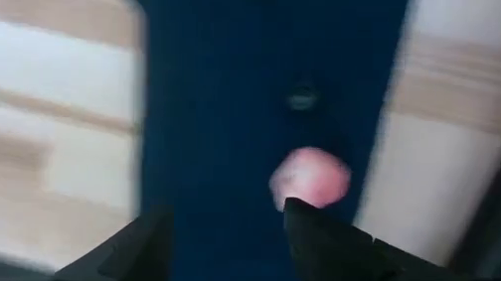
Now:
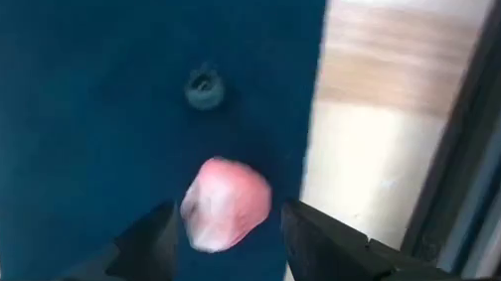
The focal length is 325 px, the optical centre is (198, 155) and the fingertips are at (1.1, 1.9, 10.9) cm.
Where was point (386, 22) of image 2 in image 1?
[459, 54]
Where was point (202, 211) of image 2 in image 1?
[292, 184]
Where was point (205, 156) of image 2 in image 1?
[297, 146]
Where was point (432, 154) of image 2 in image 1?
[488, 166]
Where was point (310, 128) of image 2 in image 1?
[382, 133]
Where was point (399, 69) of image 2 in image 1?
[467, 92]
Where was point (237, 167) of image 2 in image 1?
[322, 156]
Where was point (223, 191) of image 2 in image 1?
[309, 170]
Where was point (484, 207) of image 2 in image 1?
out of view
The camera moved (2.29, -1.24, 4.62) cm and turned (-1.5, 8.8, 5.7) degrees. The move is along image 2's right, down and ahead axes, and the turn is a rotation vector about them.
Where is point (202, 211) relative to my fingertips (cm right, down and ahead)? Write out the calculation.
Same point in image 1: (292, 184)
Lens distortion: small
Without the rotation = (292, 184) rotated by (1.5, -8.8, -5.7) degrees = (242, 168)
Parallax in y = 168 - 211 = -43 px
Pixels from centre = 168 - 155 = 13 px
Depth = (focal length * move down - pixels from centre * move ahead) / parallax = (325 * (-1.24) - 13 * 4.62) / (-43) = (-403 - 60.06) / (-43) = -463.06 / (-43) = 10.8 cm
Right of the camera = (x - centre x) * depth / focal length = (202 - 198) * 10.8 / 325 = 0.1 cm
Down from the camera = (y - centre y) * depth / focal length = (211 - 155) * 10.8 / 325 = 1.9 cm
Offset = (right, down, depth) - fingertips = (0.1, 1.9, 10.8) - (1.1, 1.9, 10.9) = (-1.0, 0.0, -0.1) cm
Is that point where the fingertips would close? yes
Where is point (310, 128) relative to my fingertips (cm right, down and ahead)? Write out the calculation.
Same point in image 1: (382, 133)
Lens distortion: small
Without the rotation = (382, 133) rotated by (1.5, -8.8, -5.7) degrees = (318, 112)
Parallax in y = 112 - 128 = -16 px
Pixels from centre = 112 - 155 = -43 px
Depth = (focal length * move down - pixels from centre * move ahead) / parallax = (325 * (-1.24) - (-43) * 4.62) / (-16) = (-403 - (-198.66)) / (-16) = -204.34 / (-16) = 12.8 cm
Right of the camera = (x - centre x) * depth / focal length = (310 - 198) * 12.8 / 325 = 4.4 cm
Down from the camera = (y - centre y) * depth / focal length = (128 - 155) * 12.8 / 325 = -1.1 cm
Offset = (right, down, depth) - fingertips = (4.4, -1.1, 12.8) - (1.1, 1.9, 10.9) = (3.3, -3.0, 1.9) cm
Is that point where the fingertips would close? no
